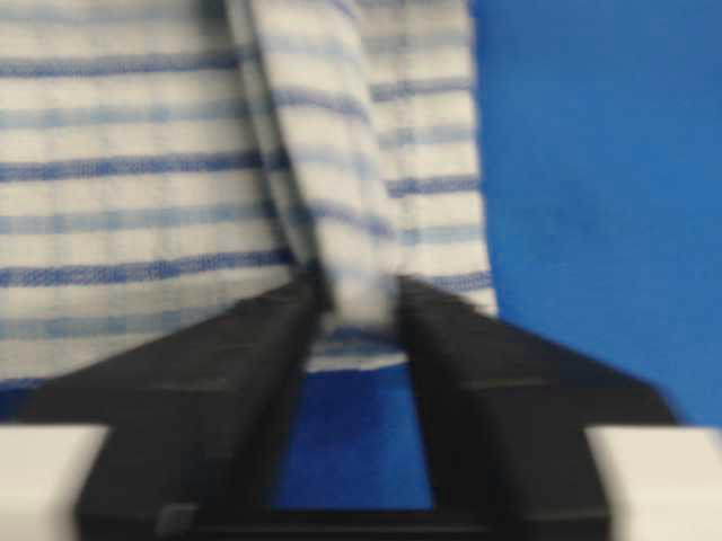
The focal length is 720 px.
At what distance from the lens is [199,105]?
17.2 cm

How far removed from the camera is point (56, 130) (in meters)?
0.170

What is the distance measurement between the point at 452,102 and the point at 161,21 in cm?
7.4

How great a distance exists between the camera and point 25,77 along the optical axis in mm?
171

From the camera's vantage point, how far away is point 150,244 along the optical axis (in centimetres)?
16.5

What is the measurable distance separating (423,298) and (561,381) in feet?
0.172

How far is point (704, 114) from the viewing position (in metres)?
0.191

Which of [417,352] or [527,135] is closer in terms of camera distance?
[417,352]

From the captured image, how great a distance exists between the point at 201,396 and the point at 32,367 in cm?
8.8

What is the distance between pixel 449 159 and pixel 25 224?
0.101m

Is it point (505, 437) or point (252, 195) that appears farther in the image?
point (252, 195)

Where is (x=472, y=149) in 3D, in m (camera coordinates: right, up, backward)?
(0.030, 0.029, -0.176)

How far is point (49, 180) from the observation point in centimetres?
16.7

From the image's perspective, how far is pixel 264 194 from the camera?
0.549 feet

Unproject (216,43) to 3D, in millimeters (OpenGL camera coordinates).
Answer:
(-32, 54, -173)

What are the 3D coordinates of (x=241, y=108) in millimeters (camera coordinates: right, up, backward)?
(-25, 37, -171)

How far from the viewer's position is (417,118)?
177 millimetres

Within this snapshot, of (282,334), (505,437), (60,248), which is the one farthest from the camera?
(60,248)

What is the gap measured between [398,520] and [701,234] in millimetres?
137

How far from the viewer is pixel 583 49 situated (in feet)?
0.618

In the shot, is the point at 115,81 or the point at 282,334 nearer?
the point at 282,334

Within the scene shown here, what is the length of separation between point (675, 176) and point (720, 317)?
0.038 metres

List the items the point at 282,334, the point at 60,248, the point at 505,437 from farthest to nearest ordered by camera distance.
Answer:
the point at 60,248
the point at 282,334
the point at 505,437
